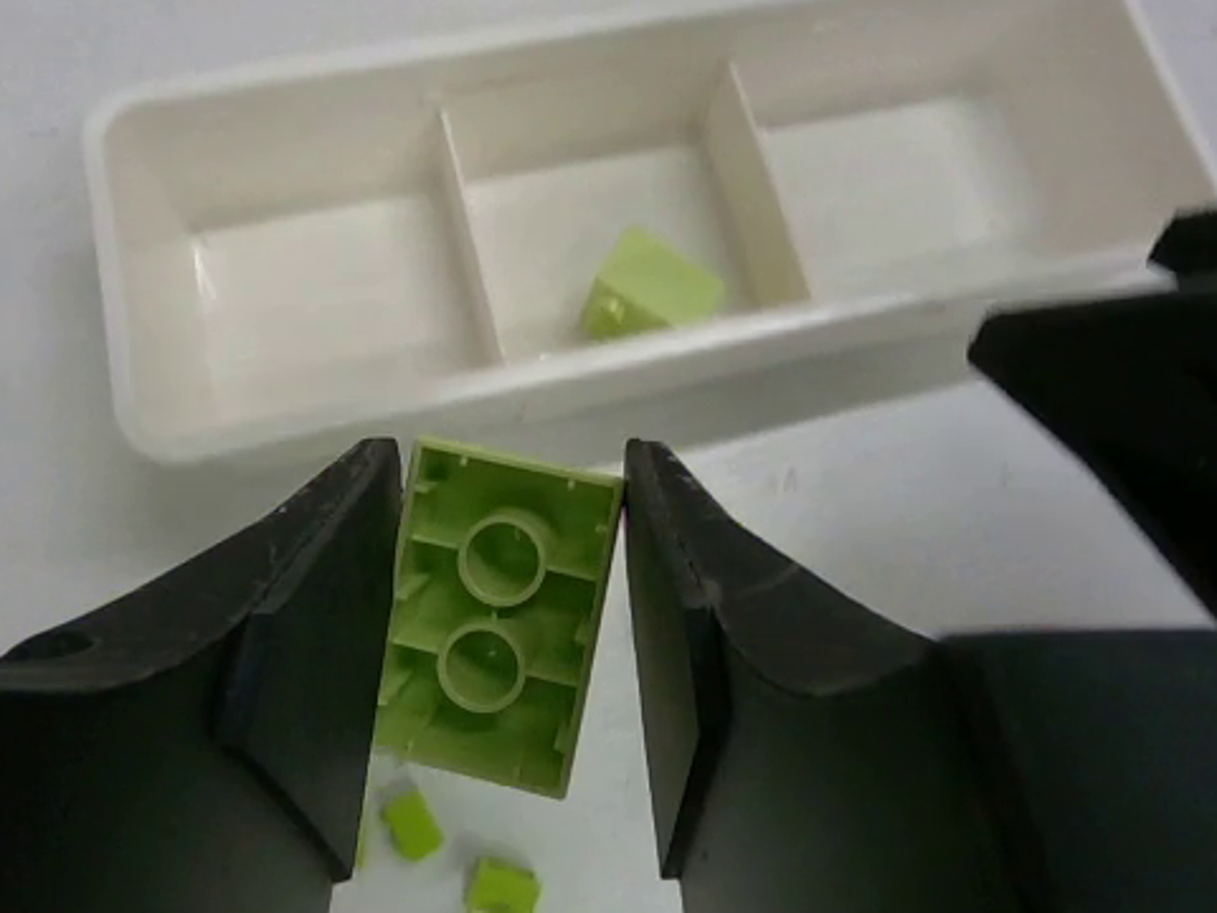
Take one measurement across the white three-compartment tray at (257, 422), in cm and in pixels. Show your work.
Real size ≈ 29.2 cm
Edges: (105, 297), (1192, 127)
Apparent size = √((1192 − 105)² + (297 − 127)²) = 1100 px
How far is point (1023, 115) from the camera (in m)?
0.335
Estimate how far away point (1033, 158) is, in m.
0.334
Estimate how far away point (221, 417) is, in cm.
27.8
